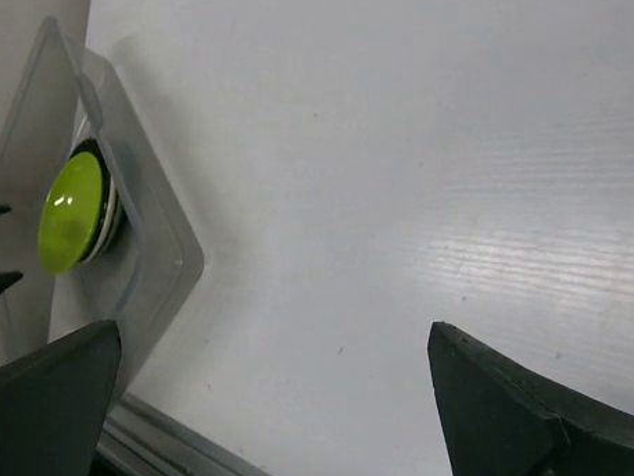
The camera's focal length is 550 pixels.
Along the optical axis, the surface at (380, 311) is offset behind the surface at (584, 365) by 90 mm.
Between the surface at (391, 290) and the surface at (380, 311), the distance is 16 mm.
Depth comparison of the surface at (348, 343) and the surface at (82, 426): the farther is the surface at (348, 343).
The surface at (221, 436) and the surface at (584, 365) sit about 307 mm from each other.
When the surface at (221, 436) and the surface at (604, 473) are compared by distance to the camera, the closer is the surface at (604, 473).
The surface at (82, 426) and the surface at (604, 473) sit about 104 mm from each other.
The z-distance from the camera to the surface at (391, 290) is 352 mm.
